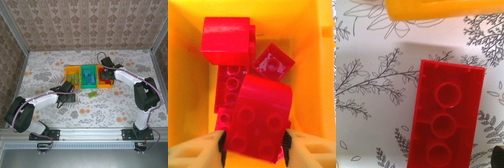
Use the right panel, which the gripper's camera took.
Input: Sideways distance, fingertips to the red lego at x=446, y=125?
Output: right by 1.9cm
